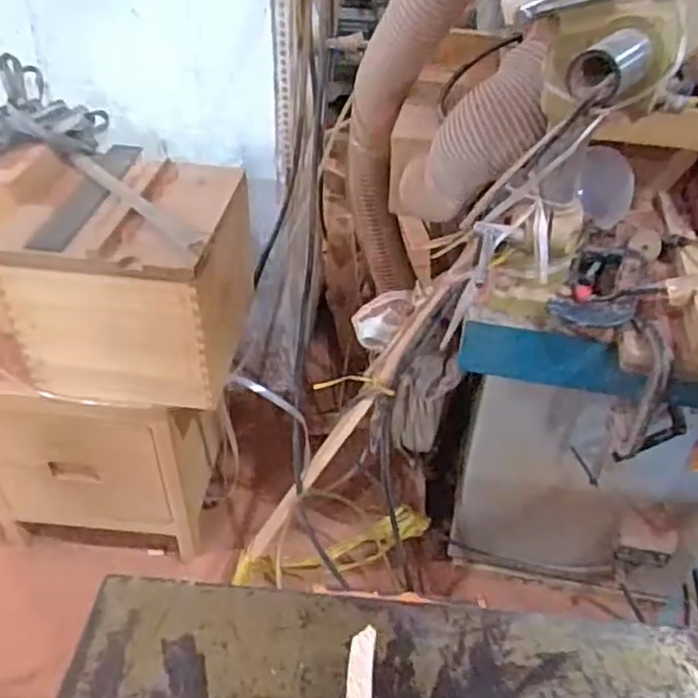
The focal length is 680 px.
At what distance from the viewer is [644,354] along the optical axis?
915 mm

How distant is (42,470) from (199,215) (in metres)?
0.705

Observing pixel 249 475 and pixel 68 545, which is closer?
pixel 68 545

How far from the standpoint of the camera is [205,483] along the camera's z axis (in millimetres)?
1605

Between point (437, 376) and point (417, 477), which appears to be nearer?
point (437, 376)

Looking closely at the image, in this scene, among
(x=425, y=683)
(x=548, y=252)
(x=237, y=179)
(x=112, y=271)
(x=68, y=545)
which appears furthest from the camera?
(x=68, y=545)

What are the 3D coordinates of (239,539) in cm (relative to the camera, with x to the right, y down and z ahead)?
(-26.4, 45.8, 162.9)

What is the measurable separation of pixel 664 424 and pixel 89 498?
3.856 feet

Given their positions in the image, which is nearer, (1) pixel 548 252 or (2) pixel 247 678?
(2) pixel 247 678

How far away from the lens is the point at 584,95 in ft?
2.374

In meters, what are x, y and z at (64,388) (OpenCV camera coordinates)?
(-0.532, 0.075, 1.275)

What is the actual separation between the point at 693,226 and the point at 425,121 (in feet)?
1.525

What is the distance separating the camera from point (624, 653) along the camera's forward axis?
0.650m

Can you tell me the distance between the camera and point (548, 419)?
1234 millimetres

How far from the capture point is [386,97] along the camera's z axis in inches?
50.17

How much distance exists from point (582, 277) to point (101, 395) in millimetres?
871

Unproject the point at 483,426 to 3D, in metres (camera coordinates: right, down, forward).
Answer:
(0.260, 0.151, 1.311)

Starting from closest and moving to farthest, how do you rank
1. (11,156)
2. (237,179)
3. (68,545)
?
(11,156)
(237,179)
(68,545)

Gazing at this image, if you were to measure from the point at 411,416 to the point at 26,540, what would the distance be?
3.149 feet

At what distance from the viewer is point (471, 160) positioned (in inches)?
39.20

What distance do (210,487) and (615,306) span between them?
43.40 inches

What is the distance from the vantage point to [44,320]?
1178 millimetres

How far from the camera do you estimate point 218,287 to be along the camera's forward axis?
1211 millimetres
